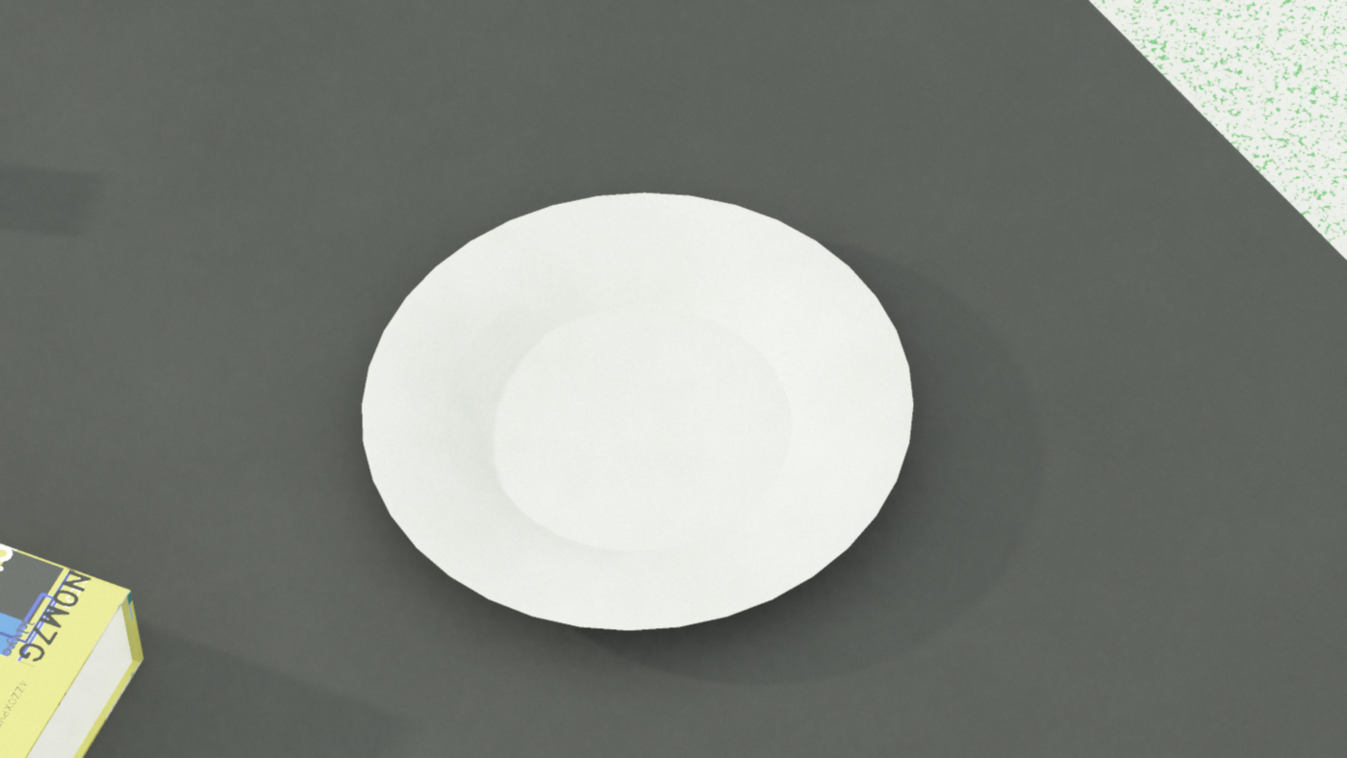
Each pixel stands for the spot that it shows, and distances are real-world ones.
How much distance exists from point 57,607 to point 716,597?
0.17 m

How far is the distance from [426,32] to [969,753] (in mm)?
299

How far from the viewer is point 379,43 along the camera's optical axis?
61.57 inches

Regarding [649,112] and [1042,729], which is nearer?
[1042,729]

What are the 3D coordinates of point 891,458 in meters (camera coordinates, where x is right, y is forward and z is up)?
(0.059, 1.447, -0.022)

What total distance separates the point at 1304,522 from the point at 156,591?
0.31 m

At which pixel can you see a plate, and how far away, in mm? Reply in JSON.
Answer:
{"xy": [637, 411], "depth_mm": 1472}

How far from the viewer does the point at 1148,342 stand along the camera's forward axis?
4.876ft

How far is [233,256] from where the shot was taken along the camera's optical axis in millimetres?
1516

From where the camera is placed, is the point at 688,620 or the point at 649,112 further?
the point at 649,112

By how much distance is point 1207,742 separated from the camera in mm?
1404

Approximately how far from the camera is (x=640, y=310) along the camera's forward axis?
149.4 cm

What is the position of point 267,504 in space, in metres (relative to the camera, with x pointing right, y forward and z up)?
(-0.111, 1.461, -0.034)

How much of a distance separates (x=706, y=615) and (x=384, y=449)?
105 millimetres

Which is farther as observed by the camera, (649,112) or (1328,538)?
(649,112)

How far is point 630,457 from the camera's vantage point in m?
1.46

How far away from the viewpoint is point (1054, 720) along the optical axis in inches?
55.49

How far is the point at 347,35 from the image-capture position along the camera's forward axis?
156.6 centimetres
